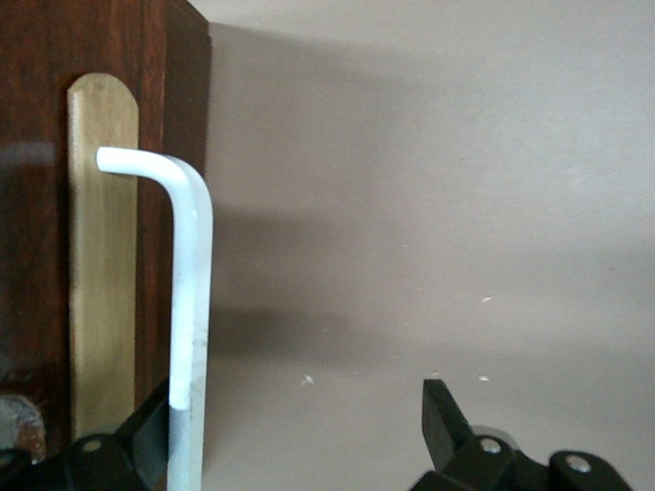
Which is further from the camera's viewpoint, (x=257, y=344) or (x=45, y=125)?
(x=257, y=344)

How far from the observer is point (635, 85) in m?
0.23

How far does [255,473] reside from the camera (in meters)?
0.30

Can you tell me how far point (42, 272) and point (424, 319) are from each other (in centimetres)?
21.4

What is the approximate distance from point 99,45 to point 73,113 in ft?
0.09

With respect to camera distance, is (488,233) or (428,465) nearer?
(488,233)

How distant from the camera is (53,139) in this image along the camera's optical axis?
0.12m

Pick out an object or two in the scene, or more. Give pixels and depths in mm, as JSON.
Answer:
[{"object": "rigid white U-shaped handle", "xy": [191, 308], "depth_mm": 124}]

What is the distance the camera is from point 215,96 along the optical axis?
26.7 centimetres

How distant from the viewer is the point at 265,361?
289 mm

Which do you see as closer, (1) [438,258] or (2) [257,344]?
(1) [438,258]

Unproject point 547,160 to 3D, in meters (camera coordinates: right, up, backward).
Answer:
(0.133, 0.055, -0.242)

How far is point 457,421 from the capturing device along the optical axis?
4.68 inches

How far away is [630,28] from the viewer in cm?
22.6

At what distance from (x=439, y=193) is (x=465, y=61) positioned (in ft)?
0.27

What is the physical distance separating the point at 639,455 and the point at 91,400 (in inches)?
12.65

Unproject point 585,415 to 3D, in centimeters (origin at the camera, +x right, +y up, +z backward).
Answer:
(16.9, -11.0, -26.0)

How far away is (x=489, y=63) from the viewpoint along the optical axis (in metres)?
0.24
